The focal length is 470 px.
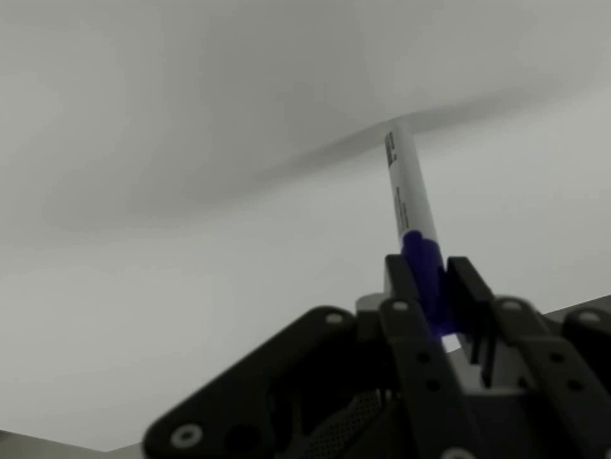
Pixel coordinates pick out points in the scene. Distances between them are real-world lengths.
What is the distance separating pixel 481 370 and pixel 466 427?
0.063 m

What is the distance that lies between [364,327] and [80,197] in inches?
8.09

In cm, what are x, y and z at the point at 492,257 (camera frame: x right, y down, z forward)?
(15.3, 2.3, 37.0)

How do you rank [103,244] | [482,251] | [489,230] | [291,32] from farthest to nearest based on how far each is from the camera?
[482,251] > [489,230] > [103,244] > [291,32]

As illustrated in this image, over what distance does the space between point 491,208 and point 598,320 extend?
8.45 inches

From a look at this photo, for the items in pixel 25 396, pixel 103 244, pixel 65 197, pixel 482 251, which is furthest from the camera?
pixel 25 396

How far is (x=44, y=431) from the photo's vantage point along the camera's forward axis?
0.567 metres

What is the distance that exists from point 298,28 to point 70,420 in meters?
0.526

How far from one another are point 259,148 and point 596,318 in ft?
0.599

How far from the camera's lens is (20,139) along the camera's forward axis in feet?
0.775

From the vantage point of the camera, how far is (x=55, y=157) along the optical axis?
0.808 feet

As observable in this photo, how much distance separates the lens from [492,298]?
130 millimetres

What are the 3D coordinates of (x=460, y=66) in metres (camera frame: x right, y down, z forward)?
(0.075, -0.079, 0.221)

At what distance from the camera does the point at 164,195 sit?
27.5cm

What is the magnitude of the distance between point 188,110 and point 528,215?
24.2cm

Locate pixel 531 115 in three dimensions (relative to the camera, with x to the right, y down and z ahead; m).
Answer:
(0.125, -0.063, 0.249)

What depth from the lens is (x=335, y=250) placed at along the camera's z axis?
338mm

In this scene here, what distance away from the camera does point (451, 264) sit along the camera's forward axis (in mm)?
161

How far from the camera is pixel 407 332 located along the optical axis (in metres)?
0.111

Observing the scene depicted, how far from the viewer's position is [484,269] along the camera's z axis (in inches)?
15.27

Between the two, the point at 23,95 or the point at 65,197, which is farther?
the point at 65,197

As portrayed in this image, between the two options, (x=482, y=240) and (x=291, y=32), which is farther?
(x=482, y=240)
